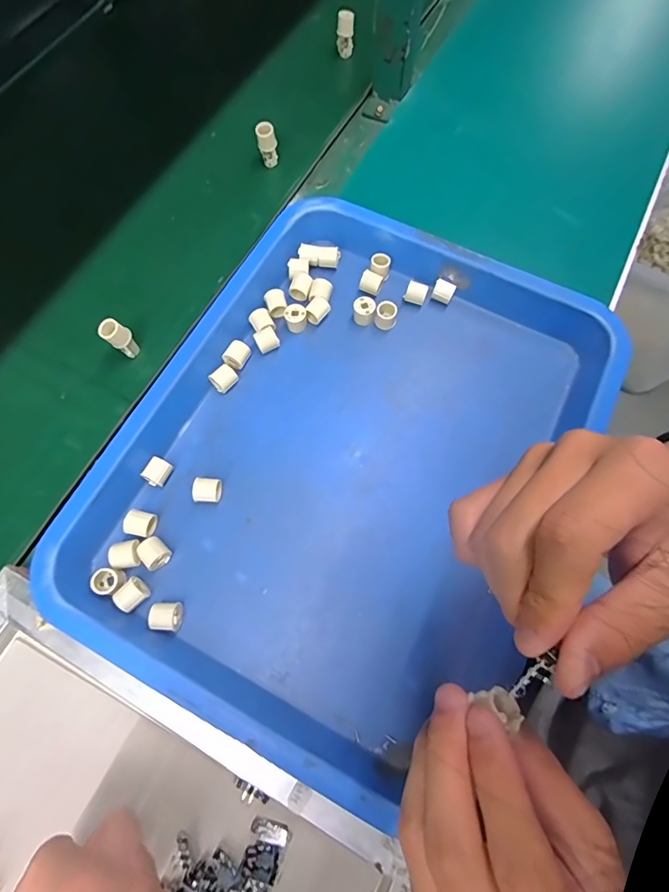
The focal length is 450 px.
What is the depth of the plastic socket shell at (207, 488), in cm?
36.2
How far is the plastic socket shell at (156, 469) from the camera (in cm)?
36.7
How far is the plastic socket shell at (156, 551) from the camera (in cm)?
34.6
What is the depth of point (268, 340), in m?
0.40
